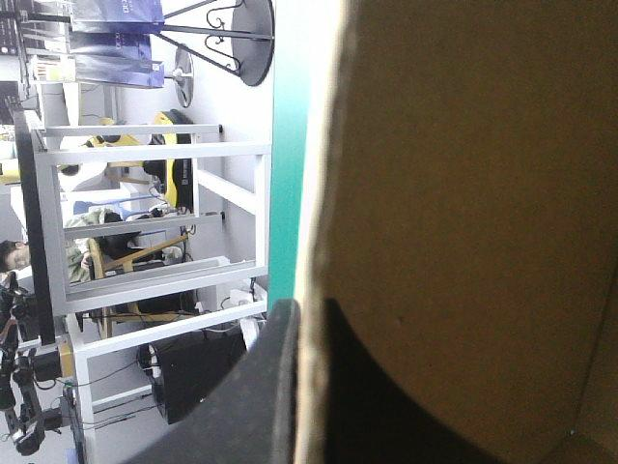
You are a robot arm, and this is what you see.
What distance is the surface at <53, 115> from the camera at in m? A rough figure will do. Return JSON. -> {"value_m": 4.7}
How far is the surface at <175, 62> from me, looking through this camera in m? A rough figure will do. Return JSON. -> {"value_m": 4.7}
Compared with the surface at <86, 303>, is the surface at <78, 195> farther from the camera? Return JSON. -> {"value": true}
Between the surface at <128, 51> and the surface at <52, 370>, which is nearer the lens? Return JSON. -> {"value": "surface at <52, 370>"}
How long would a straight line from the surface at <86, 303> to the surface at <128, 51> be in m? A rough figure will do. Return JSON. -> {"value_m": 1.6}
